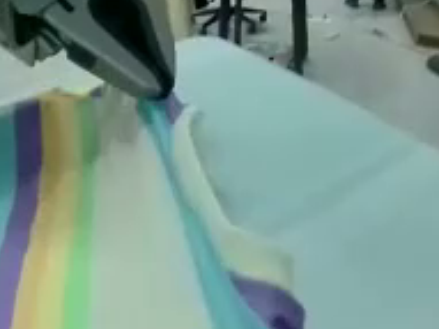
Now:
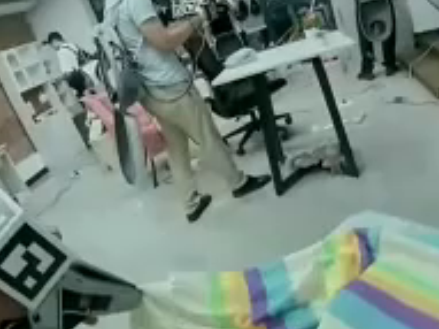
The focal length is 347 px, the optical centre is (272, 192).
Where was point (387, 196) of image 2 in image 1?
hidden
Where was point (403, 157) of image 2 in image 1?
[353, 82]
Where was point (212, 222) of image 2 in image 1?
hidden
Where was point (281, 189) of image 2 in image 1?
hidden
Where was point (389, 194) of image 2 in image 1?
hidden
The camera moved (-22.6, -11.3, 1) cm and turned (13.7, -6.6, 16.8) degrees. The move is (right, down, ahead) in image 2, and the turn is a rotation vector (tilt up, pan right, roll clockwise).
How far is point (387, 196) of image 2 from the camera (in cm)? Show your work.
In image 1: hidden, so can't triangulate
Depth by eye ≈ 170.8 cm
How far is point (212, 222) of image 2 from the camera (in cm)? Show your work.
In image 1: hidden, so can't triangulate
Depth by eye ≈ 202.6 cm
